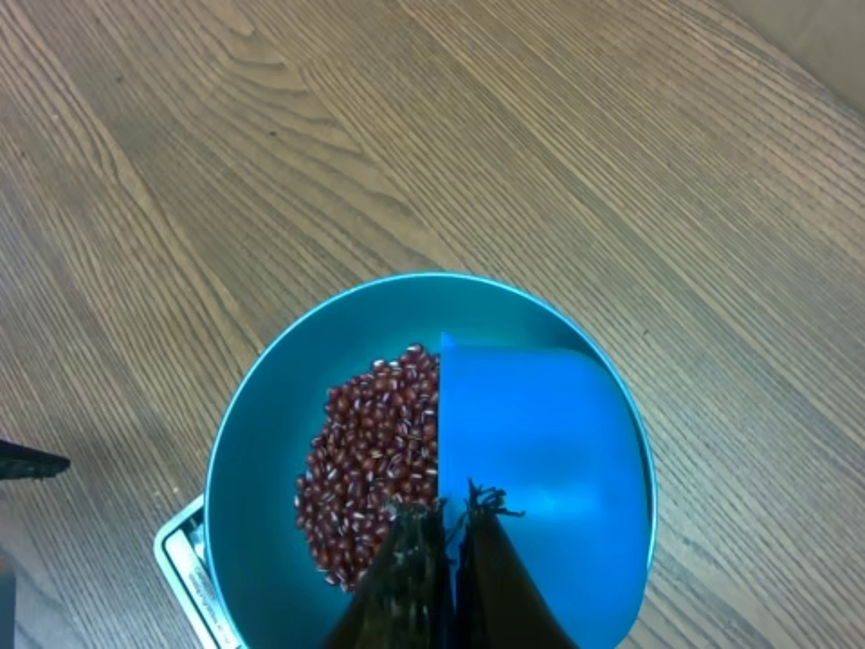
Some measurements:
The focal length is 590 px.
> Within 1.1 in, is the end effector aimed at the bowl seen at <400, 309>? Write 1 for yes and 0 for no.
0
> How far the fingers are from the small blue scoop?
3.7 in
> How much reach is still needed along the approach axis to get level with the bowl seen at <400, 309>?
6.4 in
